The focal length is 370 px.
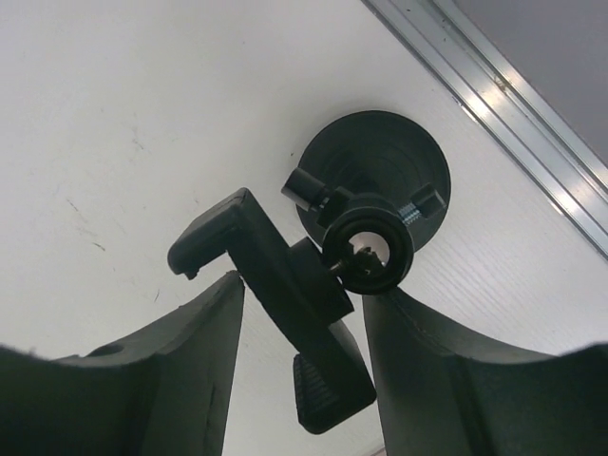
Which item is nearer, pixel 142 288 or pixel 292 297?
pixel 292 297

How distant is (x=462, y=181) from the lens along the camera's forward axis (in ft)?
0.868

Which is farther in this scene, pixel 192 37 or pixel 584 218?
pixel 192 37

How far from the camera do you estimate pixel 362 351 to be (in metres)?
0.303

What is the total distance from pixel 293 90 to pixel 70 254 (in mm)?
250

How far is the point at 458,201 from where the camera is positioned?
0.879 ft

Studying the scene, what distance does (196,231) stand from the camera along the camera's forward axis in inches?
4.63

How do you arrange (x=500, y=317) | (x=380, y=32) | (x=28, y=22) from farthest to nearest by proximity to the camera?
(x=28, y=22) → (x=500, y=317) → (x=380, y=32)

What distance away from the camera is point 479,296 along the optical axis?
278 millimetres

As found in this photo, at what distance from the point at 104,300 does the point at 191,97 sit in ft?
0.664

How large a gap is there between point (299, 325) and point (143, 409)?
0.063m

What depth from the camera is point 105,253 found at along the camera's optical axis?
33.2cm

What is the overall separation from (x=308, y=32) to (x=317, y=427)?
0.251m

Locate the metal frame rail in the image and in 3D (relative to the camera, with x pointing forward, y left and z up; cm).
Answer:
(494,105), at (25.6, -13.2, 8.8)

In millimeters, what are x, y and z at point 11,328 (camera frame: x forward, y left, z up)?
(369, 295, -96)

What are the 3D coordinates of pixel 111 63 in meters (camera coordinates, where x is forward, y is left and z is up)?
(0.296, 0.156, 0.137)

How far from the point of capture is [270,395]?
1.079 feet

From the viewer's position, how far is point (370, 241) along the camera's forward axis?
128 millimetres
